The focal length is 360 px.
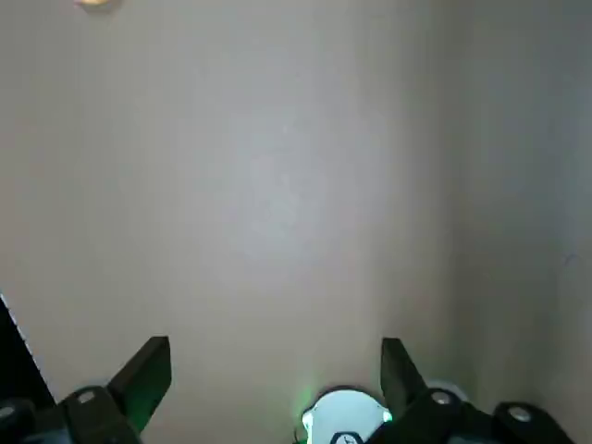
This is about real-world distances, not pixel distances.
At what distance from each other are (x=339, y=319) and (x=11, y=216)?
2.044 feet

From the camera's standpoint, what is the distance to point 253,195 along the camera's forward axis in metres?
0.584

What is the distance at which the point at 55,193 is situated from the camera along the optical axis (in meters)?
0.617

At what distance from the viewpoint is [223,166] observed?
1.873 ft

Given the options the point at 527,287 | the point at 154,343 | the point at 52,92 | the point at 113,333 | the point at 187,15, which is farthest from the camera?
the point at 113,333

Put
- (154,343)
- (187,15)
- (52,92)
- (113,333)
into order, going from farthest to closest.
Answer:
(113,333) > (52,92) > (187,15) > (154,343)

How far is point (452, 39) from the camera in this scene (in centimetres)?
47.7

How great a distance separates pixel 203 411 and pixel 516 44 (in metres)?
0.868

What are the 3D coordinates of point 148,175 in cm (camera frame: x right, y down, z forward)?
(-24.5, -8.5, 58.9)

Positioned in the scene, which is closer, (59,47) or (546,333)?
(59,47)

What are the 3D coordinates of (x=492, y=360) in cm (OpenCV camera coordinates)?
(35.9, 24.6, 65.6)

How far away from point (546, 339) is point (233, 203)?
597mm

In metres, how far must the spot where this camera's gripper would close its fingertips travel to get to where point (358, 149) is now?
0.433

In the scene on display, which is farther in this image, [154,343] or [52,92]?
[52,92]

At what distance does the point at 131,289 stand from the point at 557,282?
750 millimetres

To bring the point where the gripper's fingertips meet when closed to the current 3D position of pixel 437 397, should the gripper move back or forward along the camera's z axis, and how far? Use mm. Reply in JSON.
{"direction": "back", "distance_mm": 60}

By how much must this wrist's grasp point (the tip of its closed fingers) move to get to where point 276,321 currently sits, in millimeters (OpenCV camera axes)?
(-32, 126, 515)

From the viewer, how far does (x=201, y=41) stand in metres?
0.507

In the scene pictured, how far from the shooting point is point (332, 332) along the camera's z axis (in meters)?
0.668

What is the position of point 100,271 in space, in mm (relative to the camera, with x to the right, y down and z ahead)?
(-369, 83, 668)

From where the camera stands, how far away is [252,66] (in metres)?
0.513

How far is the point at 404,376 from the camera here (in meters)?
0.109

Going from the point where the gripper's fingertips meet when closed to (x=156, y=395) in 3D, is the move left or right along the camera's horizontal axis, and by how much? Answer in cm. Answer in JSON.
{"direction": "left", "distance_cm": 4.2}

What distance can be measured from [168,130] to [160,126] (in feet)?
0.048

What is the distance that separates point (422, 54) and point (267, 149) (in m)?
0.255

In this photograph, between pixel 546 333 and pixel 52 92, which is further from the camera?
pixel 546 333

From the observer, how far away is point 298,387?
2.379 feet
